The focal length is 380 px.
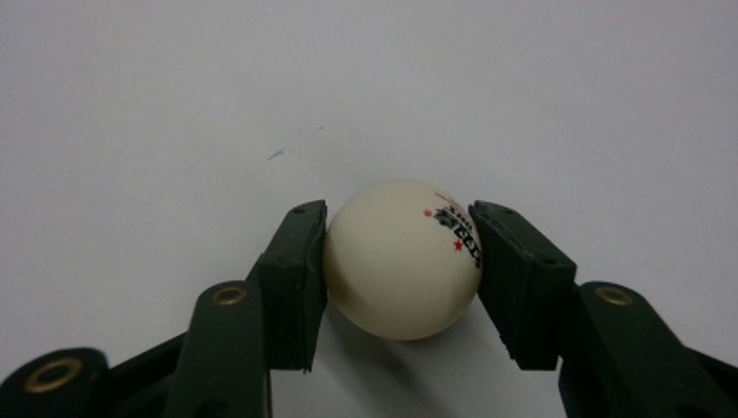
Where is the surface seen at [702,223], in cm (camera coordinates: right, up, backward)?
(11.8, -0.5, -13.3)

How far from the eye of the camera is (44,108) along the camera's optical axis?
0.130 m

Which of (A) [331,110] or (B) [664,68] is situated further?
(B) [664,68]

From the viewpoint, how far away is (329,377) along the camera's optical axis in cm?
10.3

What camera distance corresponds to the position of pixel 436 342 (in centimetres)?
10.8

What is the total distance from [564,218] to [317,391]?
97mm

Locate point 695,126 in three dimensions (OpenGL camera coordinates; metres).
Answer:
(0.131, 0.033, -0.151)

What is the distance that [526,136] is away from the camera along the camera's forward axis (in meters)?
0.142

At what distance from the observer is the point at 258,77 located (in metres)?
0.143

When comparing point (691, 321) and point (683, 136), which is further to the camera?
point (683, 136)

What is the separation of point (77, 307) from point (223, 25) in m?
0.115

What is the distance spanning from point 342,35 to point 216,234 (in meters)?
0.095

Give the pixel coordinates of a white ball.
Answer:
(401,260)

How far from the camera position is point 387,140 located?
0.136 meters

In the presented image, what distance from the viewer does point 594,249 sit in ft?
0.410

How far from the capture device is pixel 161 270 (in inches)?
4.38

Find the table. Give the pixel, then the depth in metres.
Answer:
(173, 105), 0.135 metres

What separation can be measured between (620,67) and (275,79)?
14.5 centimetres

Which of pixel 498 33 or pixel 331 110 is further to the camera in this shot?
pixel 498 33
